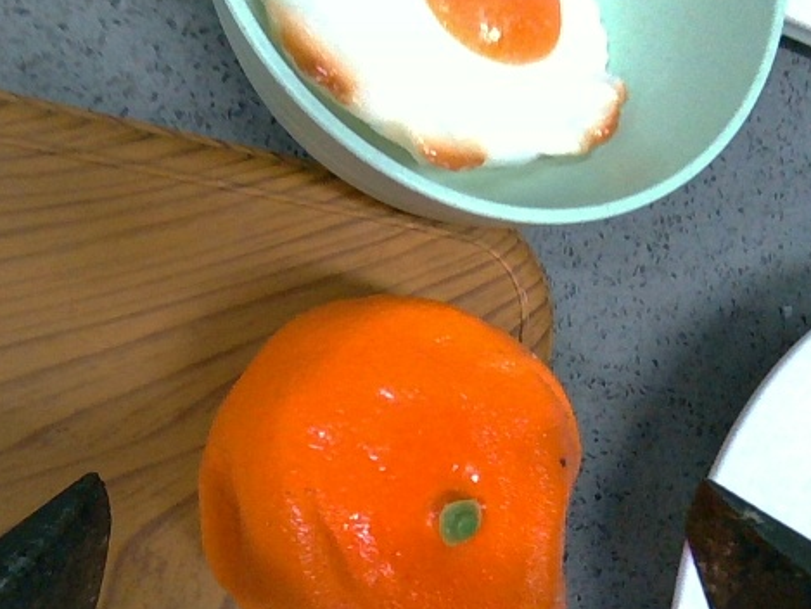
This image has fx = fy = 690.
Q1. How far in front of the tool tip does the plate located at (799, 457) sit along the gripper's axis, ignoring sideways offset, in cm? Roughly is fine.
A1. 7 cm

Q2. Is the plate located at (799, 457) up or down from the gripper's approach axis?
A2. down

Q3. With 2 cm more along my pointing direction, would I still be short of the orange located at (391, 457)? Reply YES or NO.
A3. NO

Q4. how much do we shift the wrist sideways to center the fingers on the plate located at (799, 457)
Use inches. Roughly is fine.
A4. right: 5 in

